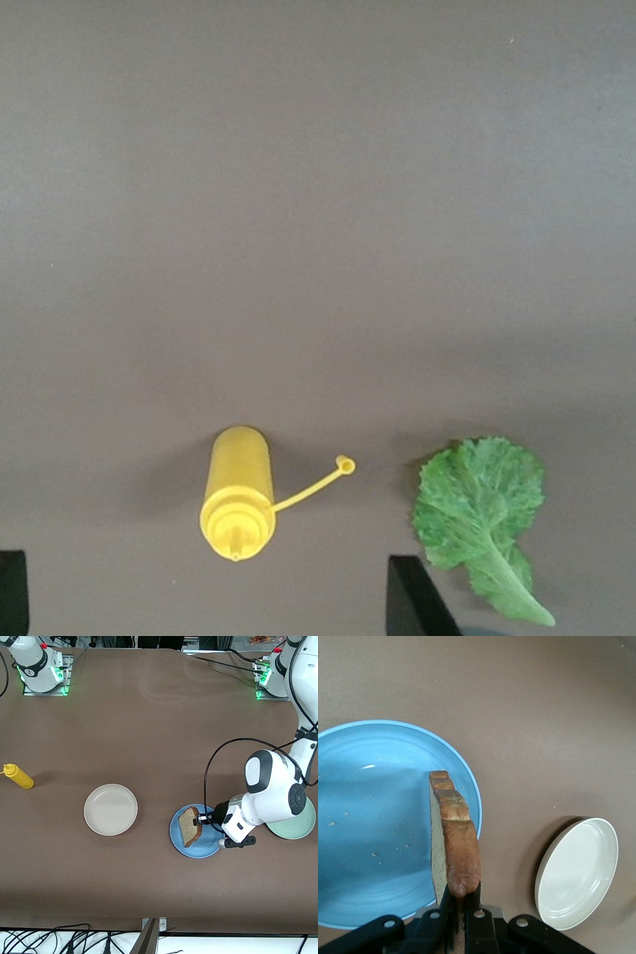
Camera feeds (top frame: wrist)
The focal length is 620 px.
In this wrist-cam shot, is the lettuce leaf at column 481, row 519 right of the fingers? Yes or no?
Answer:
yes
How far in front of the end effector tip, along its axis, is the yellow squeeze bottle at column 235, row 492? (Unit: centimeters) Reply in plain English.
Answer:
Along where the gripper points, the separation between its tips and the yellow squeeze bottle at column 235, row 492 is 22 cm.
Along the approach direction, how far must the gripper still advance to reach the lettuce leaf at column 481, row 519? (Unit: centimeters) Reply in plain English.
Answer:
The fingertips would draw level with the lettuce leaf at column 481, row 519 after a forward move of 33 cm.
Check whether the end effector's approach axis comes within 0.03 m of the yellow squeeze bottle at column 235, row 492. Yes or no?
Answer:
no
